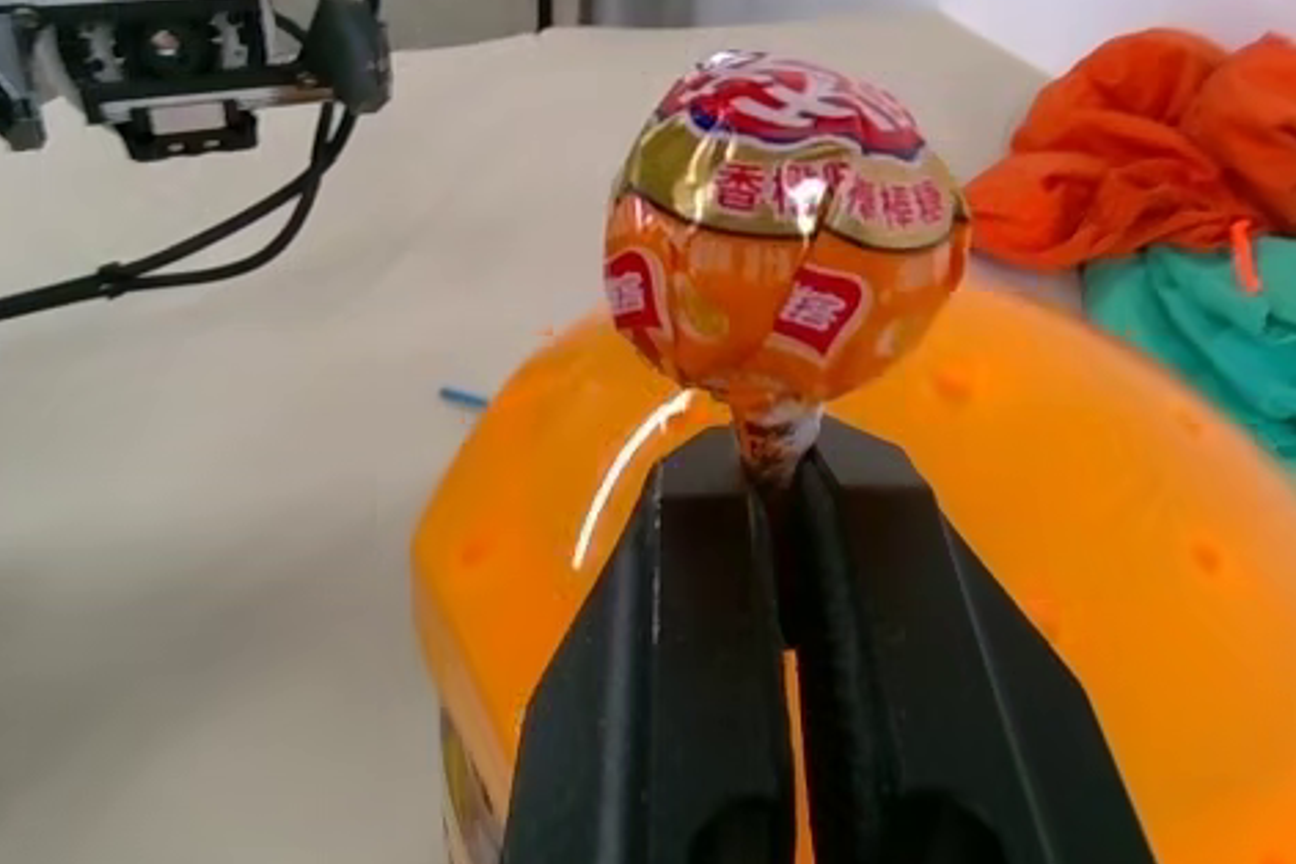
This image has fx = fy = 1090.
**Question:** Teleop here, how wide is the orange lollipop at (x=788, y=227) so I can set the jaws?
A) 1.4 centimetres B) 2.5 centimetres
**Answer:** B

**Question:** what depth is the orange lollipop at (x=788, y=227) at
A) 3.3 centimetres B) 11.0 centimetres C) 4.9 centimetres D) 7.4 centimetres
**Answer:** D

